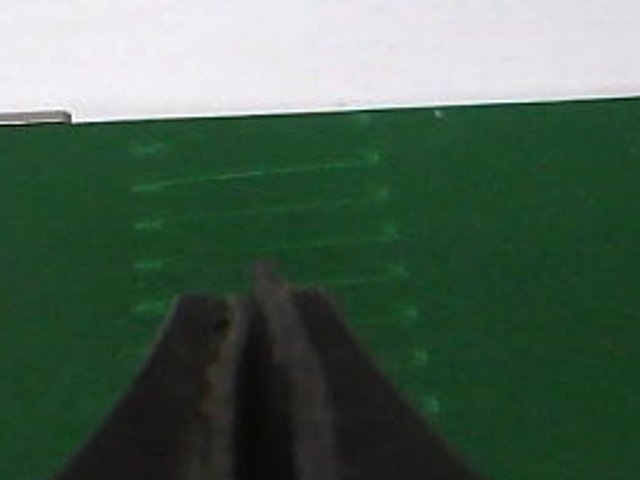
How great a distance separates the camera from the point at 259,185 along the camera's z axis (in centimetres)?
37.0

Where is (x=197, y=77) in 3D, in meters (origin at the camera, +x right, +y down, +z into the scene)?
(-0.053, -0.069, 0.495)

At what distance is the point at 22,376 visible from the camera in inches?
12.64

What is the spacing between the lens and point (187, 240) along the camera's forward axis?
355 millimetres

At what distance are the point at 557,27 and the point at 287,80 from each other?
12.9 centimetres

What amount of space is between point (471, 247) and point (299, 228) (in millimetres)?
52

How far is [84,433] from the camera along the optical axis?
12.29 inches

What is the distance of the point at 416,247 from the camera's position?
1.181 ft

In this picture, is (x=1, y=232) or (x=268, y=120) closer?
(x=1, y=232)

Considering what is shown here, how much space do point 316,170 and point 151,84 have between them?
0.463 feet

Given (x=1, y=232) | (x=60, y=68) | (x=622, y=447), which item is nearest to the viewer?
(x=622, y=447)

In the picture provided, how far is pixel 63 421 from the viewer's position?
31.3 centimetres

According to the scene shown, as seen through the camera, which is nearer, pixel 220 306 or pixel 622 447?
pixel 220 306

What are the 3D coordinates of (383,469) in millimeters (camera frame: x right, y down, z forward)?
(4, 15, 82)

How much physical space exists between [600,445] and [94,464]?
26.0cm

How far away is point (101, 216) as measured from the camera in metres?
0.36

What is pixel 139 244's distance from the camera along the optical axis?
352 mm

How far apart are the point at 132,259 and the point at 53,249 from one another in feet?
0.08

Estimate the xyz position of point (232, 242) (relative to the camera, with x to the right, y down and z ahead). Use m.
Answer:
(-0.026, 0.001, 0.355)

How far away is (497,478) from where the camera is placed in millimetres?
315

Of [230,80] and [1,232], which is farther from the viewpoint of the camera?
[230,80]

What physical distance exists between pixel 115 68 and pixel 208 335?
15.89 inches

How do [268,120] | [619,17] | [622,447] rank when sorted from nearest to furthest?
1. [622,447]
2. [268,120]
3. [619,17]
